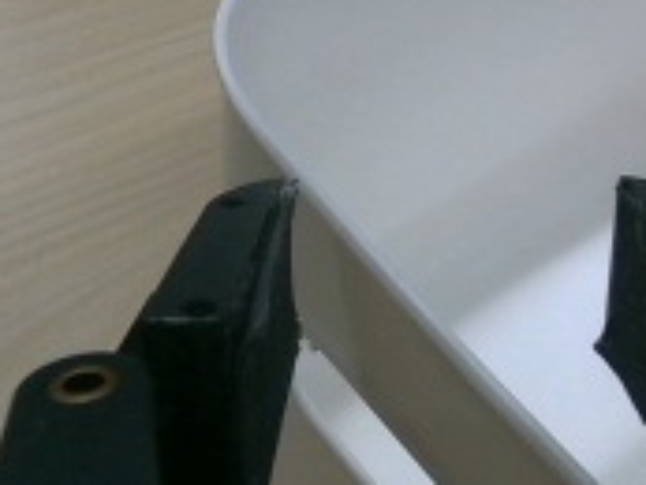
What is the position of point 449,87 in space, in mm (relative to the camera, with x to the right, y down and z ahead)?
(38, -46, 233)

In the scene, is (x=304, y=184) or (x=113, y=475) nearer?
(x=113, y=475)

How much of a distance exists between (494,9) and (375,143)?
5.2cm

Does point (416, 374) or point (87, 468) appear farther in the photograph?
point (416, 374)

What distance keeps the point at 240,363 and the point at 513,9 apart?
0.18 metres

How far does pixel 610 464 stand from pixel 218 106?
20.0cm

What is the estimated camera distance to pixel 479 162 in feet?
0.87

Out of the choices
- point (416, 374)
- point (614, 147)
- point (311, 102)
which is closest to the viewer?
point (416, 374)

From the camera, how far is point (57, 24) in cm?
35.3

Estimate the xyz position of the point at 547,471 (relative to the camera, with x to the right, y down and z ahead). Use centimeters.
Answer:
(2.5, 2.5, 8.9)

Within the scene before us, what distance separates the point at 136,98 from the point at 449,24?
0.16 metres

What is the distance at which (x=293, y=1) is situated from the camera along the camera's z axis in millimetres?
179

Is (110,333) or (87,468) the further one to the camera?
(110,333)

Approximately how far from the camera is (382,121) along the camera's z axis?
22.4 centimetres

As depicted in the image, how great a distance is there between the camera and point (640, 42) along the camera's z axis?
27.8cm

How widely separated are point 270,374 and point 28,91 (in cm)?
27.5

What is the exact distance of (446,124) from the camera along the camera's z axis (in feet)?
0.80

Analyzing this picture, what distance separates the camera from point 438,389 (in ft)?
0.34

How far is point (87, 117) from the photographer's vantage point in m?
0.32

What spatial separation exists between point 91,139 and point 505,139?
0.515 feet

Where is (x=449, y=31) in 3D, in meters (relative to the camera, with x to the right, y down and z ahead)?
(0.035, -0.058, 0.218)

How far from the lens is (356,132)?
22.0cm

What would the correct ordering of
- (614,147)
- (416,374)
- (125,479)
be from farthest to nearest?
(614,147), (416,374), (125,479)
